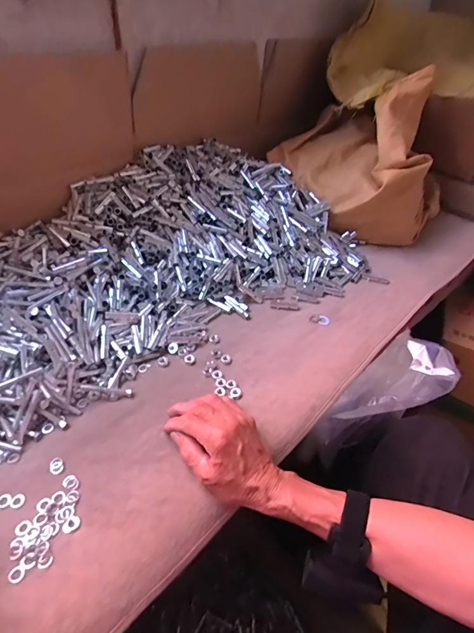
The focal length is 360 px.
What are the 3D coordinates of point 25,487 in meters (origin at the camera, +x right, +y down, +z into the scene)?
(-0.206, 0.166, 0.351)

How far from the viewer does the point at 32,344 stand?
16.70 inches

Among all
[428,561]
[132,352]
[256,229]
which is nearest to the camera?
[428,561]

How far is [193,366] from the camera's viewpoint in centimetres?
47.6

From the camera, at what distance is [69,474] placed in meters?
0.36

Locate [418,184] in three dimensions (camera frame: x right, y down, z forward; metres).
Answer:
(0.323, -0.234, 0.643)

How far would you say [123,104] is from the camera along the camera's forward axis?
564 millimetres

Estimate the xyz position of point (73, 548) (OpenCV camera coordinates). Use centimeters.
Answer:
(-14.5, 20.5, 31.9)

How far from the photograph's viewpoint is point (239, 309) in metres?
0.55

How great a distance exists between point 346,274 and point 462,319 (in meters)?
0.27

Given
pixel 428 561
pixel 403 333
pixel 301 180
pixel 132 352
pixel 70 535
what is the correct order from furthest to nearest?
pixel 301 180 > pixel 403 333 > pixel 132 352 > pixel 70 535 > pixel 428 561

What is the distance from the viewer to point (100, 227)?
0.56 m

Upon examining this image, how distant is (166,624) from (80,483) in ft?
1.24

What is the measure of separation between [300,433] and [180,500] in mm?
159

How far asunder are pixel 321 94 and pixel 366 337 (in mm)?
550

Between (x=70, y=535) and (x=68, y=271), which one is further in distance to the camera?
(x=68, y=271)

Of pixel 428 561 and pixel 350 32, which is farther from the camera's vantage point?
pixel 350 32

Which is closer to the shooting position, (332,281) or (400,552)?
(400,552)

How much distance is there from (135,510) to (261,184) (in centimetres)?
55.6

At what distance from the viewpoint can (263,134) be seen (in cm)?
80.3

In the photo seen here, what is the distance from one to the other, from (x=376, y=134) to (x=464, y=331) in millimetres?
394

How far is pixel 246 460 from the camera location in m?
0.35

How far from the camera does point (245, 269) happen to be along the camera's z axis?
1.935 feet
